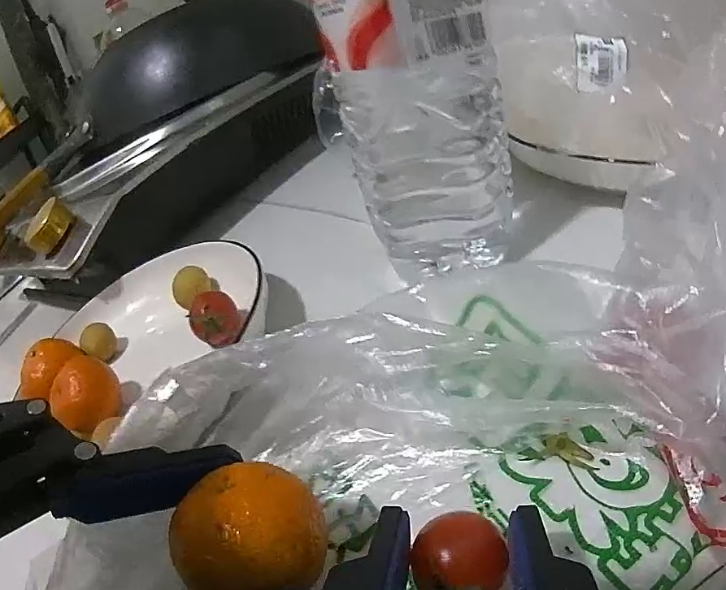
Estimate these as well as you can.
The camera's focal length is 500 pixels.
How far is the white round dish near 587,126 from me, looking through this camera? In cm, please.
23.7 cm

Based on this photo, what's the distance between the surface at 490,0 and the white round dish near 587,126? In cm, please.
9.5 cm

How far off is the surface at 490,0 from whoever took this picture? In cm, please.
24.8 cm

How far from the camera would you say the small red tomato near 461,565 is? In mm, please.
104 mm

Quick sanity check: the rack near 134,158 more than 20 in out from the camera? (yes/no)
no

